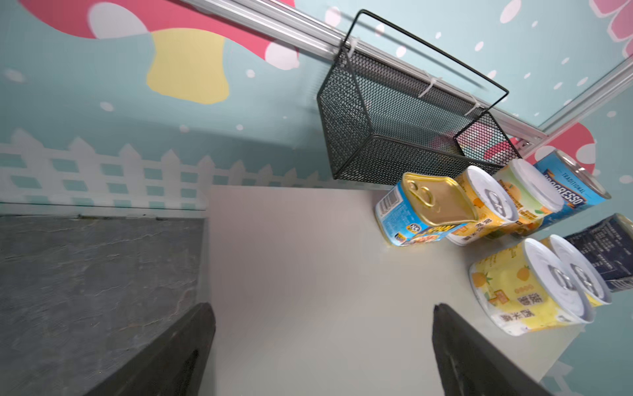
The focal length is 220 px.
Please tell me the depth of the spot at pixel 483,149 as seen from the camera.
Around 0.458 metres.
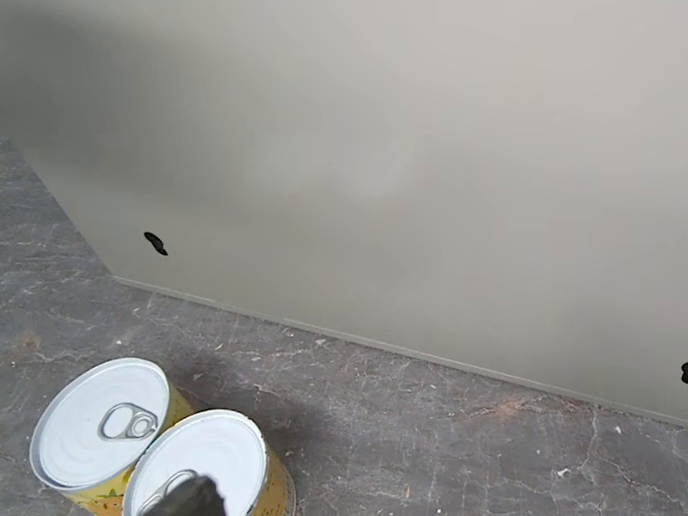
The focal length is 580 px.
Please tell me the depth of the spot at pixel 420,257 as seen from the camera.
Around 0.346 metres.
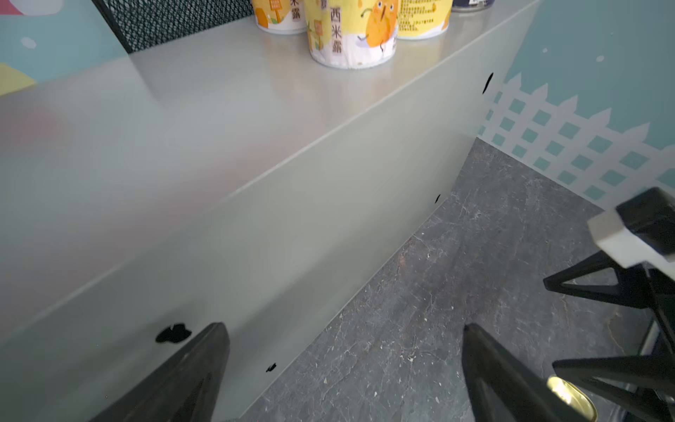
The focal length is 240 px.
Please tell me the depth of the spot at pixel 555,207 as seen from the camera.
Around 0.524 metres.
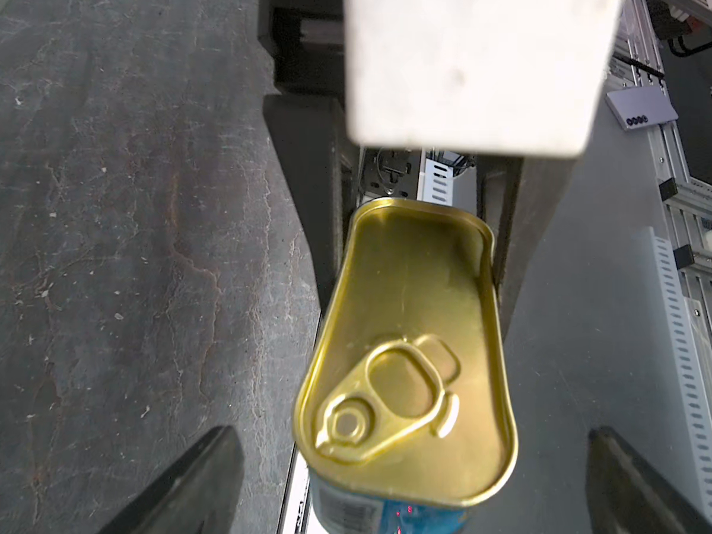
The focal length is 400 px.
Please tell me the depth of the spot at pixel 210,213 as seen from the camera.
Around 0.405 metres.
